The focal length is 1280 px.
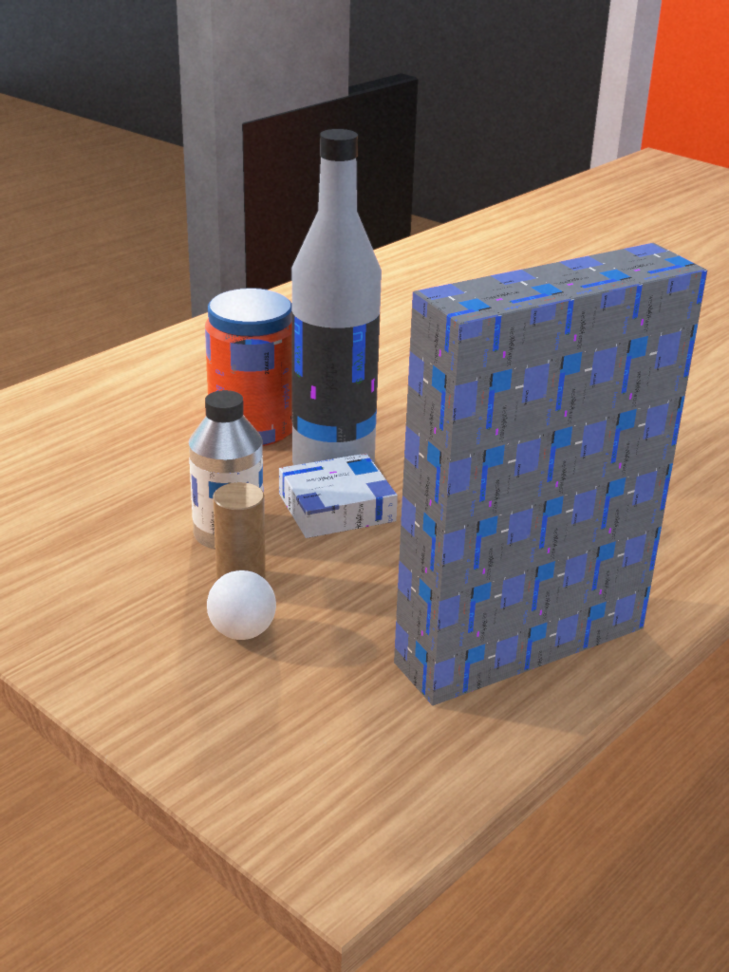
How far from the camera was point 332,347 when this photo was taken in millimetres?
1075

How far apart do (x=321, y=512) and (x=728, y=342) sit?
597 mm

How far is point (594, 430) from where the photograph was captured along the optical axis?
0.84m

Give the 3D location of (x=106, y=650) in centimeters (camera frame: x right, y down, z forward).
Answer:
(-18.9, 12.0, 93.5)

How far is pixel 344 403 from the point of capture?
110.4 centimetres

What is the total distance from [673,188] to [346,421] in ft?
3.15

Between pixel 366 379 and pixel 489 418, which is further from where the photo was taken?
pixel 366 379

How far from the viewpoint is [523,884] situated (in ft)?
6.29

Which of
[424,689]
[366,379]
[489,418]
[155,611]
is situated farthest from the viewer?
[366,379]

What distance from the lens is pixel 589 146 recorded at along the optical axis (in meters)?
3.85

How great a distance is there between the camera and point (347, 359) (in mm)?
1082

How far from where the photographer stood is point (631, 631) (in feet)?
3.17

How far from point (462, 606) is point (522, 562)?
0.05 metres

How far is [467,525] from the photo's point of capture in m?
0.82

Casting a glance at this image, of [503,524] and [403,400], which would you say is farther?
[403,400]

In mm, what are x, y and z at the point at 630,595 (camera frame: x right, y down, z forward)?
(197, 81, 945)

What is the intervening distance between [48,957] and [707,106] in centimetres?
163.5
